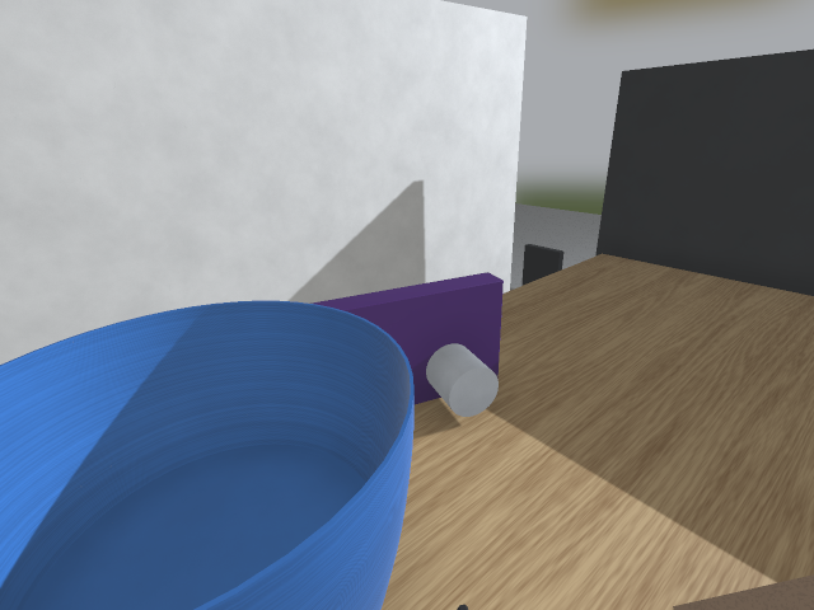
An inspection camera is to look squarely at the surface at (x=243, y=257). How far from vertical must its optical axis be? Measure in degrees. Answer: ~90 deg
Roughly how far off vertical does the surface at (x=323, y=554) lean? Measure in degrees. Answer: ~2 deg
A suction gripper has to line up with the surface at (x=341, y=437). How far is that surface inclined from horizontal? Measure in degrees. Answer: ~78 deg
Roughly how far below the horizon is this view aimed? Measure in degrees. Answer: ~23 deg
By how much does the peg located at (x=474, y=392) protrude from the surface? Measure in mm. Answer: ~45 mm
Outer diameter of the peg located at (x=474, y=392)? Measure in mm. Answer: ~47 mm
